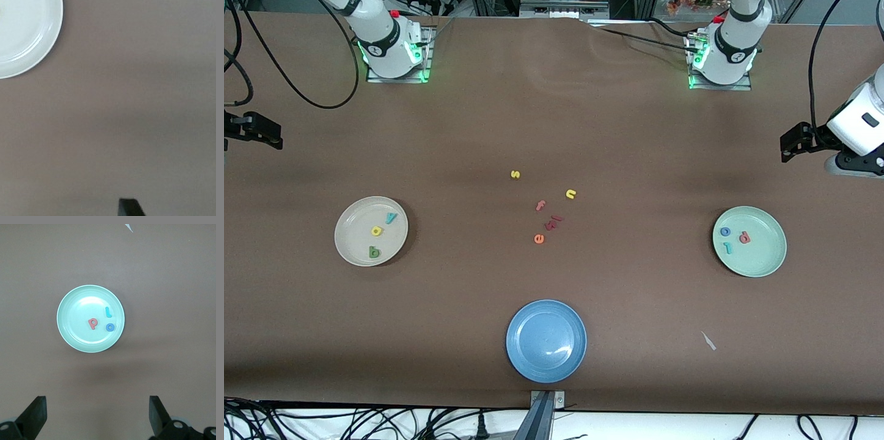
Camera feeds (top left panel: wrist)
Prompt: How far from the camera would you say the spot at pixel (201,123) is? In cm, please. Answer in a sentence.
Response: Along the camera's viewing axis, the spot at pixel (201,123) is 63.7 cm out.

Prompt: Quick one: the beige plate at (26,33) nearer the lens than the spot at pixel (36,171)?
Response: yep

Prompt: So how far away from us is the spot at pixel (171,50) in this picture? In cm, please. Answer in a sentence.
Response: In this image, the depth of the spot at pixel (171,50) is roughly 58.3 cm.

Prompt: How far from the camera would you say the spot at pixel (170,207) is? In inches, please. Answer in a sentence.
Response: The distance between the lens and the spot at pixel (170,207) is 26.9 in.

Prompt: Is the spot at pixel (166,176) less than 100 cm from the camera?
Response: yep

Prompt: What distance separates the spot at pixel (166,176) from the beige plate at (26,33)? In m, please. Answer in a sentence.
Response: Between the spot at pixel (166,176) and the beige plate at (26,33), the distance is 0.337 m.

